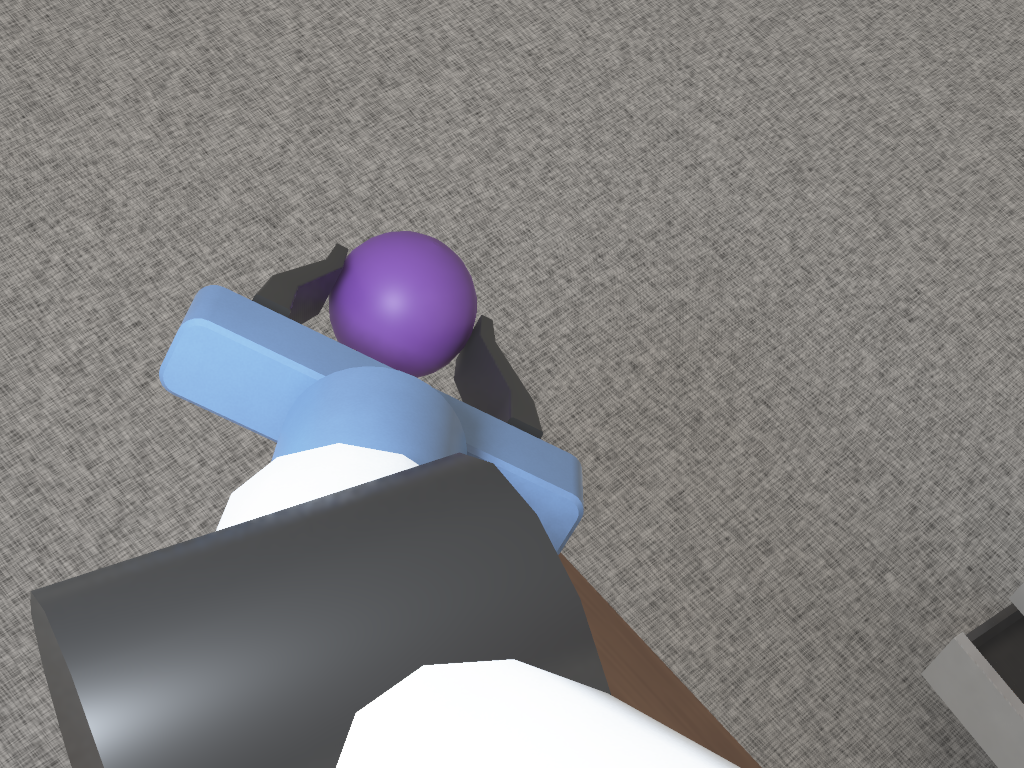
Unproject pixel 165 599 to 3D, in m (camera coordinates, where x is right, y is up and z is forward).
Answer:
(-0.077, -0.048, 0.373)

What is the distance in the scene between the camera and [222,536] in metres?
0.401

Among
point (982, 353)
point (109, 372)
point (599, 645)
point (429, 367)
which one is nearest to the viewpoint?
point (429, 367)

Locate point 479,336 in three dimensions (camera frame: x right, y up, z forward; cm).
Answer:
(-1.2, 1.8, 63.0)

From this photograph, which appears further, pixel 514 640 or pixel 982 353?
pixel 982 353

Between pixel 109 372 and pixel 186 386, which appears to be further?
pixel 109 372

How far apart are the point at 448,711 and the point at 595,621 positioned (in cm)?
51.3

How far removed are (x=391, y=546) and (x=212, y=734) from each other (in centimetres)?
6.0

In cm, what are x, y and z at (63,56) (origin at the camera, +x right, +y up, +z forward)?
(-53.6, 39.2, 201.4)

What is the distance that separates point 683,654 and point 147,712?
1.403m

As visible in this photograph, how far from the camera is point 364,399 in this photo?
50.3 centimetres

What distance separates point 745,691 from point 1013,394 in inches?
20.96

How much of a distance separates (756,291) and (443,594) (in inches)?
64.97

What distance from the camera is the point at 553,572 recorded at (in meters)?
0.386

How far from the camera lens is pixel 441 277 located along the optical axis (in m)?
0.624

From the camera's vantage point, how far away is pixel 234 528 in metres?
0.406

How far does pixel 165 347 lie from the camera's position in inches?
71.45

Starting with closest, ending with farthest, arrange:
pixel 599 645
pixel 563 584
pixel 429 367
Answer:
1. pixel 563 584
2. pixel 429 367
3. pixel 599 645

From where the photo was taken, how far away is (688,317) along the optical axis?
6.413ft

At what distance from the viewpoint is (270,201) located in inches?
76.64

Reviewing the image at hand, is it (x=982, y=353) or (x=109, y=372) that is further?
(x=982, y=353)

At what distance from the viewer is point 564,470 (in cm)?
55.9

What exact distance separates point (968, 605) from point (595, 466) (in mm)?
426
